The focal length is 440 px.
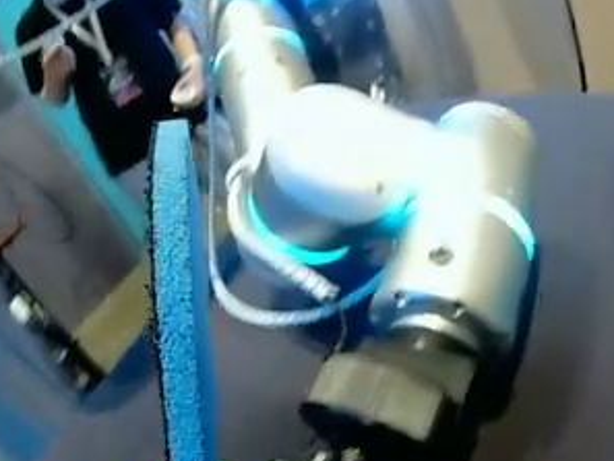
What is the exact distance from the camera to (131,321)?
1981 mm

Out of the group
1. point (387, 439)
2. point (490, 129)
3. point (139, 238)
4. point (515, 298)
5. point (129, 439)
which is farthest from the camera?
point (139, 238)

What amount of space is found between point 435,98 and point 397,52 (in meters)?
0.29

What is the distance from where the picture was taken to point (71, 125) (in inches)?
82.09

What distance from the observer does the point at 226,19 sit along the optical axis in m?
0.45

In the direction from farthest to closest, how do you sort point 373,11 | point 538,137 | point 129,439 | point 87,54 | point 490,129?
point 373,11, point 87,54, point 538,137, point 129,439, point 490,129

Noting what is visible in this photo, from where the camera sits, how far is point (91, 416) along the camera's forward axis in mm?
394

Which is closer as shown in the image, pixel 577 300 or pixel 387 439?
pixel 387 439

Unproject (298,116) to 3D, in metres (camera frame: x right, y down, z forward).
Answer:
(-0.003, -0.076, 0.286)

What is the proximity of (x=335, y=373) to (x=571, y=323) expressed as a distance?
0.23 m

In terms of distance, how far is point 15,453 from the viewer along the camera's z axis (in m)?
0.55

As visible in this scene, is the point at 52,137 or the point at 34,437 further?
the point at 52,137

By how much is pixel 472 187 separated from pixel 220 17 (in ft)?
1.14

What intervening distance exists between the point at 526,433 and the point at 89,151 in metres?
2.44

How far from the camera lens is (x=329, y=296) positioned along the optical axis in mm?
314

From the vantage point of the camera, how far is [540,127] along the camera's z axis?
0.55 m

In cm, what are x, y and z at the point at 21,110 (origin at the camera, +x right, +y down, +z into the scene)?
(-141.4, -69.3, 184.9)

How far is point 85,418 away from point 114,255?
2.13 m

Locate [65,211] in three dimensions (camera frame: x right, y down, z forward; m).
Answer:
(-1.282, -0.137, 2.086)

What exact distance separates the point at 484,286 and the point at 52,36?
458 mm

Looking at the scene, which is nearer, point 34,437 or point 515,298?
point 515,298

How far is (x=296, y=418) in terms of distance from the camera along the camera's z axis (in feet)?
1.04

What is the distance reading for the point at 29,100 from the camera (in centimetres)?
188.0
